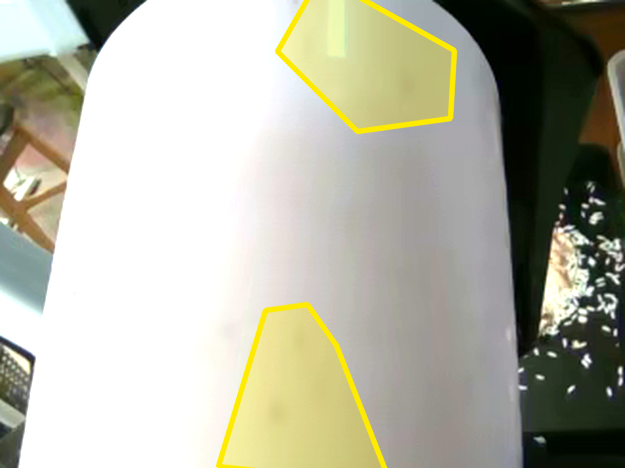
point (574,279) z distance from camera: 532 millimetres
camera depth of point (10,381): 1806 millimetres
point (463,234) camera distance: 78 millimetres
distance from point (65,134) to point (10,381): 1241 millimetres
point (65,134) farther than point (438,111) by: 2571 millimetres
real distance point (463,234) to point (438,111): 16 millimetres
